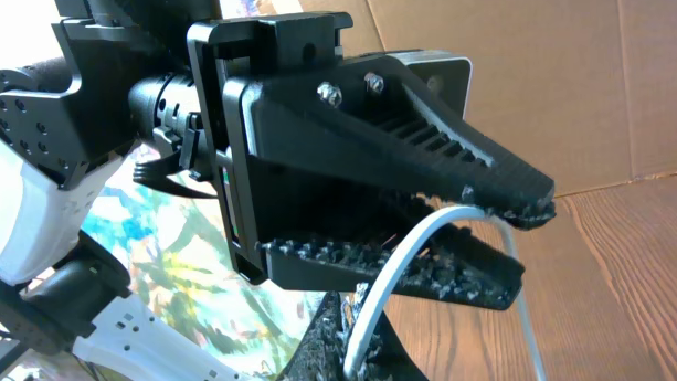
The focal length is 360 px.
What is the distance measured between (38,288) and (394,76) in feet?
1.26

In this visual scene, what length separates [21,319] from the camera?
0.31m

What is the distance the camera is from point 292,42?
0.358 ft

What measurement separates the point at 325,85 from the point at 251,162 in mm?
31

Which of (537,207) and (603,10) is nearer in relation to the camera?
(537,207)

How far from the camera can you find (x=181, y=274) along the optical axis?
1.20 metres

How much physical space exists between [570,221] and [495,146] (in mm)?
709

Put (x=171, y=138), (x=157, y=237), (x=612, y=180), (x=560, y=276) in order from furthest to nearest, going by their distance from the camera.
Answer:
(x=157, y=237) > (x=612, y=180) > (x=560, y=276) > (x=171, y=138)

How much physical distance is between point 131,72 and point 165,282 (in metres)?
1.25

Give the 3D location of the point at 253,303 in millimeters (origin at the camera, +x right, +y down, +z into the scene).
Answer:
(-282, 374, 1186)

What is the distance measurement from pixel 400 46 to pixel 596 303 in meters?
0.54

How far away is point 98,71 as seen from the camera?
0.16m

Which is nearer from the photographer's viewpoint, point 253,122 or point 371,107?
point 253,122

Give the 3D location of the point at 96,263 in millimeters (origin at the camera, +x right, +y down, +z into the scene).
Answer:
(-247, 74, 363)

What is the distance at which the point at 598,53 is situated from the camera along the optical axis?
0.61 metres

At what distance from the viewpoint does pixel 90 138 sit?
17.3 centimetres

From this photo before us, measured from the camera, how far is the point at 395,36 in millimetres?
680

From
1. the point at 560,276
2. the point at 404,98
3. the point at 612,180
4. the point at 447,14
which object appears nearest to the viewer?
the point at 404,98

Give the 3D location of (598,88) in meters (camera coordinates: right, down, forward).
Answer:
(0.467, -0.183, 0.638)

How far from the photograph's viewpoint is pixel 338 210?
0.13 metres

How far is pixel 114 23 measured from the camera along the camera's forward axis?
0.484 feet

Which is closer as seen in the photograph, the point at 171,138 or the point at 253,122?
the point at 253,122

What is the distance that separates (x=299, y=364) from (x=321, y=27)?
9.9 centimetres
